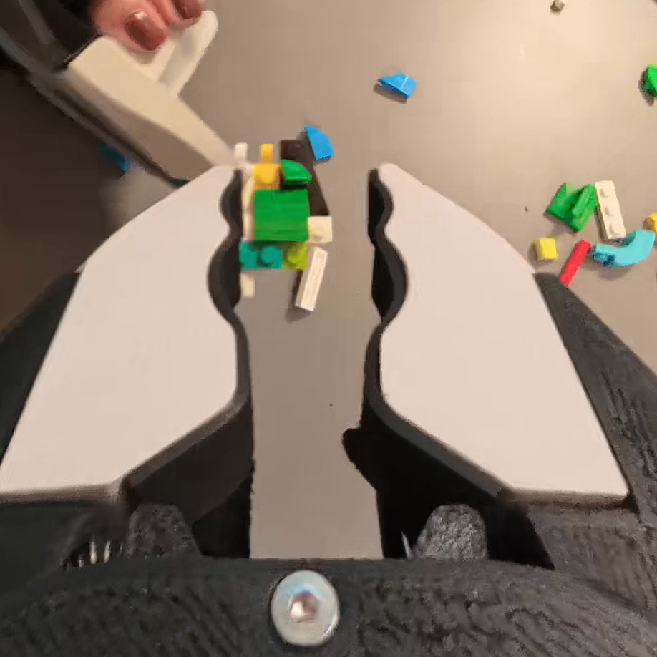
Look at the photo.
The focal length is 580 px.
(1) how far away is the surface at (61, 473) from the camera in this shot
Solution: 6.7 centimetres
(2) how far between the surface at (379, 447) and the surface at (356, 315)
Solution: 15.4 centimetres
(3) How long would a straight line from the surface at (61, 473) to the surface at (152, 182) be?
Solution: 18.0 centimetres
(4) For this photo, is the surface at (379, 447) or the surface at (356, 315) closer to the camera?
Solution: the surface at (379, 447)
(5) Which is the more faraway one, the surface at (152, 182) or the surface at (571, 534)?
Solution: the surface at (152, 182)
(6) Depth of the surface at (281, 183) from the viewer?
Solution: 17.1 centimetres
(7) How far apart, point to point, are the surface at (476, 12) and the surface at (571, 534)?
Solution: 24.7 centimetres
